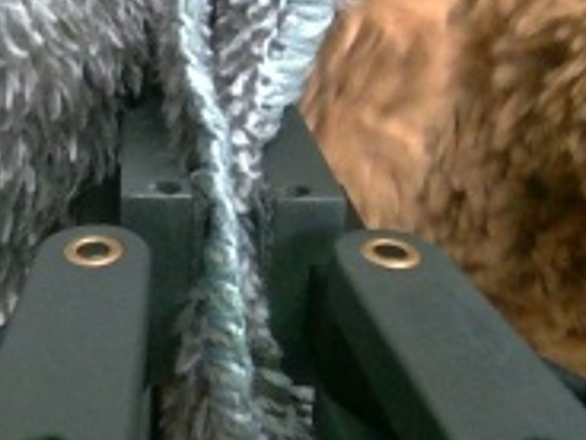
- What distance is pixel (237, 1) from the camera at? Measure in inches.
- It's 4.4 in away.
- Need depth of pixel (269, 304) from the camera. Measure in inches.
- Roughly 3.7 in from the viewpoint.
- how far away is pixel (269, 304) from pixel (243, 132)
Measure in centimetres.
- 2.5 cm or so.
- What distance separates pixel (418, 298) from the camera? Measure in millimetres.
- I'd say 76 mm.
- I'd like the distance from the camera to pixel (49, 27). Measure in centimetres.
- Pixel (49, 27) sits about 12.3 cm away.
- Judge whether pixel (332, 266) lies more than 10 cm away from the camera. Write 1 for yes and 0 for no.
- 0
